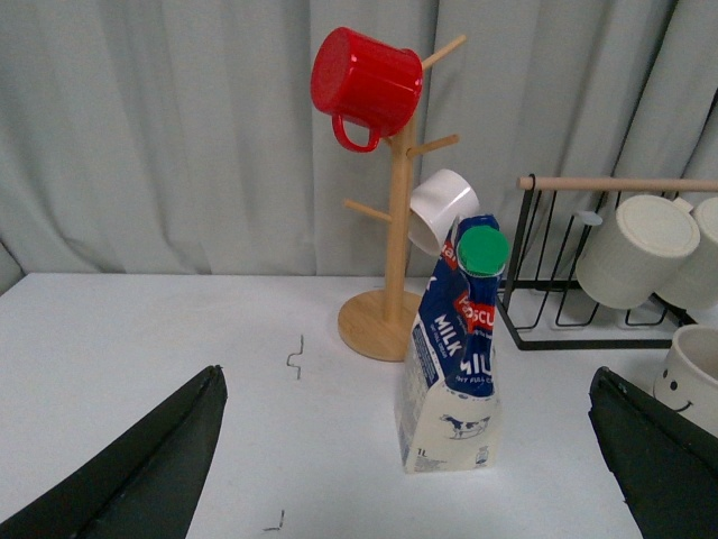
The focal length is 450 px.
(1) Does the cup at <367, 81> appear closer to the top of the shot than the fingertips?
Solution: Yes.
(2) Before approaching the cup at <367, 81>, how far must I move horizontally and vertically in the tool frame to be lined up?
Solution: Shift 0.2cm left and 2.7cm up.
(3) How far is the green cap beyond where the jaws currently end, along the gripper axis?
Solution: 17.6cm or so.
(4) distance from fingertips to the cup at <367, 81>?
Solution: My estimate: 30.2cm.
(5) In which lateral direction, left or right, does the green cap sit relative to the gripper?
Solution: The green cap? right.
